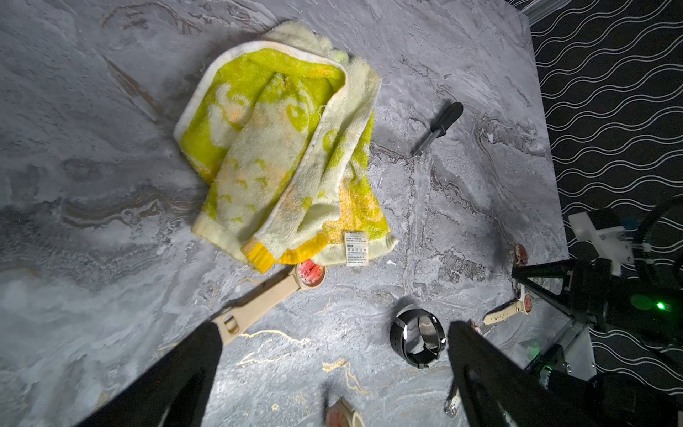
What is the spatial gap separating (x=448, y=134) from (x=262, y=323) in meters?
0.36

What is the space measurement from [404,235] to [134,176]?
27.9cm

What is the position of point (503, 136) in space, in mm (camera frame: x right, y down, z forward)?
(339, -124, 484)

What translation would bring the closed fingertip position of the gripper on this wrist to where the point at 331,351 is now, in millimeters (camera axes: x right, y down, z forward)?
(-5, 91, 145)

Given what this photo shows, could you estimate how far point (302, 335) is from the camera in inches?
8.95

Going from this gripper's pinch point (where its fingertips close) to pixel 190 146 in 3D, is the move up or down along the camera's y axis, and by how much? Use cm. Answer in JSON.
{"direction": "up", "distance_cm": 8.9}

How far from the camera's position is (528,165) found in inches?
20.95

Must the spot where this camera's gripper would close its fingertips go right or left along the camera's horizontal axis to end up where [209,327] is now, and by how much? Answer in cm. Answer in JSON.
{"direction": "left", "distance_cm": 4.9}

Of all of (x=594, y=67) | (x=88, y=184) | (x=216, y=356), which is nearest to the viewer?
(x=216, y=356)

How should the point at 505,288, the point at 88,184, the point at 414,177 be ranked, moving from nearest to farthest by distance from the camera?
the point at 88,184, the point at 414,177, the point at 505,288

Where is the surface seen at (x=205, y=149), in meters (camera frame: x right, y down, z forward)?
(-0.101, -0.038, 0.185)

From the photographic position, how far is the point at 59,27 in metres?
0.16

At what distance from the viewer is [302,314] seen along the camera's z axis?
230 millimetres

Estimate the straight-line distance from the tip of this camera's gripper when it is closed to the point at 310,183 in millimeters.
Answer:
142

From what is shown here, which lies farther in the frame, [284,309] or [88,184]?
[284,309]

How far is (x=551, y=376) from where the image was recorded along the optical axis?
429 mm

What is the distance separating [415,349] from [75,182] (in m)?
0.36

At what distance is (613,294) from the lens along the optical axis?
0.937 ft

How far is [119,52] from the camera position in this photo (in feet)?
0.58

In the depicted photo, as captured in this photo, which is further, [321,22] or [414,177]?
[414,177]

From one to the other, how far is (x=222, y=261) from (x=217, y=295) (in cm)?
2.6

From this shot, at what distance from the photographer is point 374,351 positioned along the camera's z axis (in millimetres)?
268

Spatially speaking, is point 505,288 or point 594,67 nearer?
point 505,288

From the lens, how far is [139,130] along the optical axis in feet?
0.59

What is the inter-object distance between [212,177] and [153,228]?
0.05 meters

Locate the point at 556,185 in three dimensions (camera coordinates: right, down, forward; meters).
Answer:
(0.607, -0.042, 0.656)

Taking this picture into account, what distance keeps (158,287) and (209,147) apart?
10.4 centimetres
